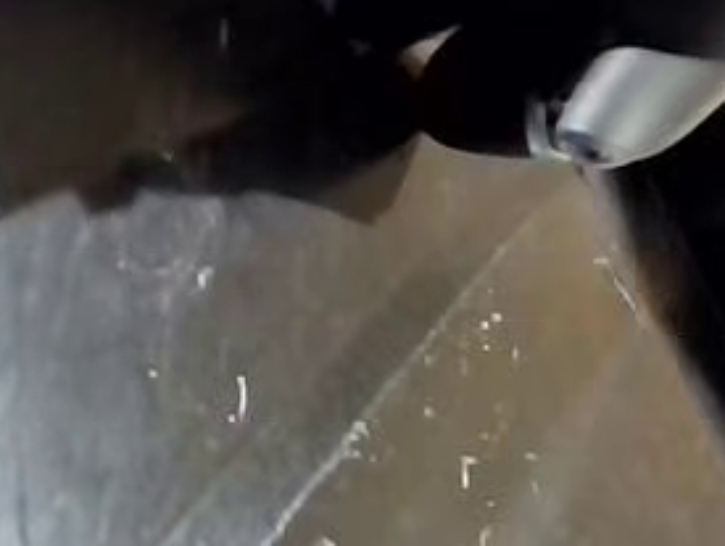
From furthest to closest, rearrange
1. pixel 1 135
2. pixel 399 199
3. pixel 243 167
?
pixel 399 199, pixel 243 167, pixel 1 135

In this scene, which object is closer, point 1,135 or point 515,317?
point 1,135

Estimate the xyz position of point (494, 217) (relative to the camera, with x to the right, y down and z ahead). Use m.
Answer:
(0.019, -0.008, 0.122)

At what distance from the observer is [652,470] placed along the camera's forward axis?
0.142 meters

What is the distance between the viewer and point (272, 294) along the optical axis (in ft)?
0.276

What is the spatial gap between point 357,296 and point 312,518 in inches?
1.03

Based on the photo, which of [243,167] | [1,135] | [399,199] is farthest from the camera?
[399,199]

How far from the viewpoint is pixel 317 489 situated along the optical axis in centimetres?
8.4

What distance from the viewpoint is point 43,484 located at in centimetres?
5.9

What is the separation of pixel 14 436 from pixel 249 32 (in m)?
0.052

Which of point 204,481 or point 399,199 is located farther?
point 399,199

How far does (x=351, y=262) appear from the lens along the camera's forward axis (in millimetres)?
96

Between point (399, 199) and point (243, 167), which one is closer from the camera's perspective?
point (243, 167)

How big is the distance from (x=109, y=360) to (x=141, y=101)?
0.084 ft

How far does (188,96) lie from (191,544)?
44 millimetres

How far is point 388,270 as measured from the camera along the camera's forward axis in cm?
10.1

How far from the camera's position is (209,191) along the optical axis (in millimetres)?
79

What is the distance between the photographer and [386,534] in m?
0.090

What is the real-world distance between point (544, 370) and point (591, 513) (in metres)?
0.021

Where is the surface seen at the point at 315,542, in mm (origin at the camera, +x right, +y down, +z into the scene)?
(-5, 27, 82)

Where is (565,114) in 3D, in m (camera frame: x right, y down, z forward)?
(0.019, -0.015, 0.079)

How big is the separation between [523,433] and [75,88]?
7.8 centimetres

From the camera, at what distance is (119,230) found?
6.9 cm
